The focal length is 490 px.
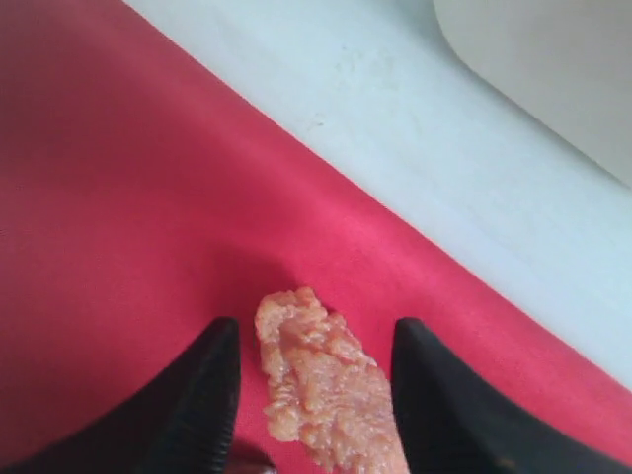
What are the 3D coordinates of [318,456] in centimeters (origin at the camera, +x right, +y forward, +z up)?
(0.1, 14.2, -6.9)

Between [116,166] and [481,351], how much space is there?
144 mm

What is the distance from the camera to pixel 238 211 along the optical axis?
174 mm

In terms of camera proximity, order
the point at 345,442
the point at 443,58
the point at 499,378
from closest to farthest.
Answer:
the point at 345,442 < the point at 499,378 < the point at 443,58

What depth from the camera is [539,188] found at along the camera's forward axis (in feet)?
0.585

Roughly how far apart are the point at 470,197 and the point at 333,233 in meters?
0.052

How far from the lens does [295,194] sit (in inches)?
6.91

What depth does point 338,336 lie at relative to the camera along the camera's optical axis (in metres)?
0.149

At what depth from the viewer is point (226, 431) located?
0.342 ft

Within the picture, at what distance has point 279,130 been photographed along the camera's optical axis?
18.2 centimetres

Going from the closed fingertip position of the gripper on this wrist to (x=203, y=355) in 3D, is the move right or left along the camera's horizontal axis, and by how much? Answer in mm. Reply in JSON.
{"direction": "left", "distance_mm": 23}

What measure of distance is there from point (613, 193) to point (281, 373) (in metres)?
0.133

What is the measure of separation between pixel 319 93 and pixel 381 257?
6.8 centimetres

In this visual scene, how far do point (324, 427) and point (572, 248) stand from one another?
107 millimetres

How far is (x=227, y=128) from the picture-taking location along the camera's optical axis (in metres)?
0.180

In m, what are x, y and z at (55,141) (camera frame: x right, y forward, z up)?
(-0.095, 0.181, 0.028)

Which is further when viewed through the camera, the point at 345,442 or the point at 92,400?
the point at 92,400

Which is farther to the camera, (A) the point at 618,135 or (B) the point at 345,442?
(A) the point at 618,135

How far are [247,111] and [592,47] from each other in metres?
0.126

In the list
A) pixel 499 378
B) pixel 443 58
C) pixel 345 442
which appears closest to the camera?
pixel 345 442

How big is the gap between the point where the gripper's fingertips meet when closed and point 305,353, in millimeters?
28

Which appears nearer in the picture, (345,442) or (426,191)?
(345,442)

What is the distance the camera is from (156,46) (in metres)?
0.189

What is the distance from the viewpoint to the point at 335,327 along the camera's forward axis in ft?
0.497

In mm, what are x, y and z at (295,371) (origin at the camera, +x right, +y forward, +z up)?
(-6, 147, -46)

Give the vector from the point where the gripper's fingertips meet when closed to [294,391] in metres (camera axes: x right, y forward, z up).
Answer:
(-0.007, 0.026, -0.018)

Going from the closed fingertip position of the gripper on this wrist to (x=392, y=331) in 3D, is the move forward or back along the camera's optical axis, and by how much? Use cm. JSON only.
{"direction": "forward", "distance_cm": 4.6}
